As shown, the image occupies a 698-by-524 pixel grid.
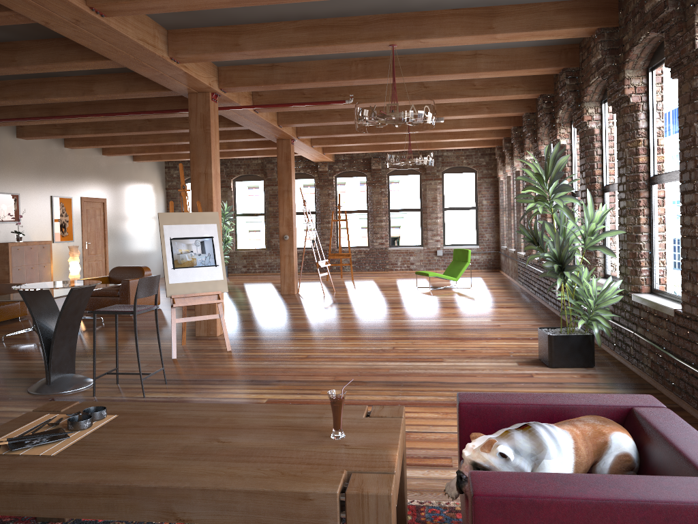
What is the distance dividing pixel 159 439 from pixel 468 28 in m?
4.69

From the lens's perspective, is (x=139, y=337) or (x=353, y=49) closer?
(x=353, y=49)

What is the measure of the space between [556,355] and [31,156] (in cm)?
1032

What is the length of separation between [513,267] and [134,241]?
30.8 ft

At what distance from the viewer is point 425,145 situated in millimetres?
14481

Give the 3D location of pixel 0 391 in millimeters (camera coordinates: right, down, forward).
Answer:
(-3060, 1379, 5300)

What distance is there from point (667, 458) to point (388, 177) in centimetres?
1478

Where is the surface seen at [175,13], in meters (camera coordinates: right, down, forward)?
(-1.62, -2.06, 5.63)

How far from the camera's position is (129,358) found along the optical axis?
21.3ft

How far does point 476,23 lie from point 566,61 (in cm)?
185

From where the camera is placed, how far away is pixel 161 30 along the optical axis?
597 cm

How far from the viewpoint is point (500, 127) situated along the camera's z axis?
11.5m

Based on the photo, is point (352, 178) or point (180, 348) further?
point (352, 178)

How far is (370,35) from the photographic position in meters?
5.83

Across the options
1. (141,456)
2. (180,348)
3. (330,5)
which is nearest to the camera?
(141,456)

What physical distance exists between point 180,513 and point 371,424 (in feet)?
2.81

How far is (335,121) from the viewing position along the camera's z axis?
10.3 metres

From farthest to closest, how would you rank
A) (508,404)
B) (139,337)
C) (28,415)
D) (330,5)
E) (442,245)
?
(442,245), (139,337), (330,5), (28,415), (508,404)

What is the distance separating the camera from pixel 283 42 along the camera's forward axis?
5942mm

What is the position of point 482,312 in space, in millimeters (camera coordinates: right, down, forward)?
(2006, 1174, 9090)

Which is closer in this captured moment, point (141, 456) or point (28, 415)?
point (141, 456)

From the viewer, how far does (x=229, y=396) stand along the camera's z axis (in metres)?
4.94

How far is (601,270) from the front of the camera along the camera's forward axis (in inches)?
270
